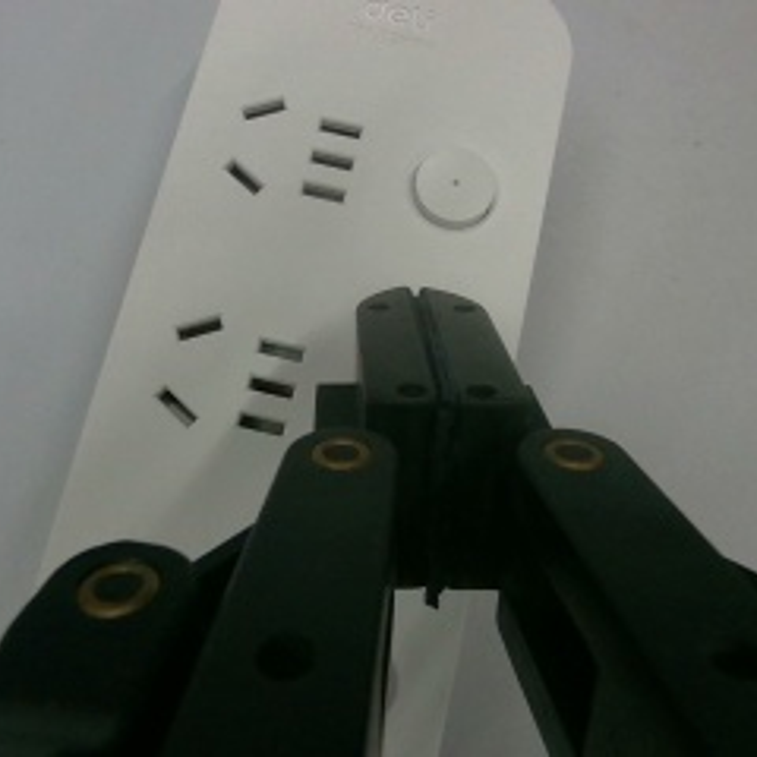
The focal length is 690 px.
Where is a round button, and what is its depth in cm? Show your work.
Position in the image: (455, 178)
Opposite edges: (426, 160), (484, 218)
Size in the image = sqrt((484 - 426)^2 + (218 - 160)^2) = 82 px
Real size: about 1.5 cm
Distance = focal length * real size / size in the image = 690 * 1.5 / 82 = 12.6 cm
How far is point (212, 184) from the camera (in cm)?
12.2
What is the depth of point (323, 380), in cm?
11.6
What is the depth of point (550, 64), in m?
0.129
